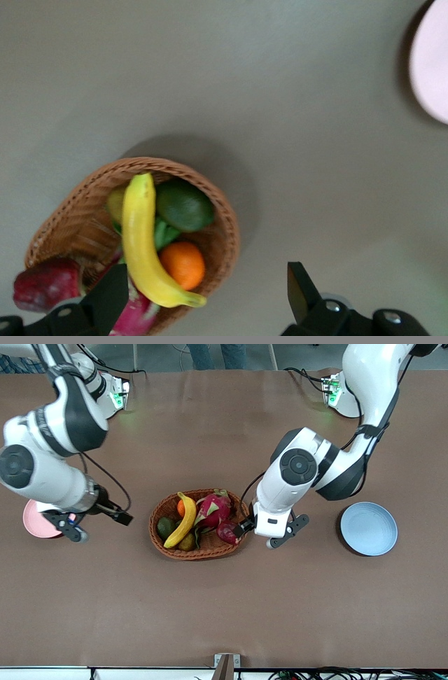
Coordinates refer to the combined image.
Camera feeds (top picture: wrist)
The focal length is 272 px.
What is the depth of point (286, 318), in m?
0.496
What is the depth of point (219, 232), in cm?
40.5
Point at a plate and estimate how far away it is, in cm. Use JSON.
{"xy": [430, 59], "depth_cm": 35.6}
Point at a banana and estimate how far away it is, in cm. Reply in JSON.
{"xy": [143, 238], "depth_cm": 34.6}
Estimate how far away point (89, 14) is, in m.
0.353
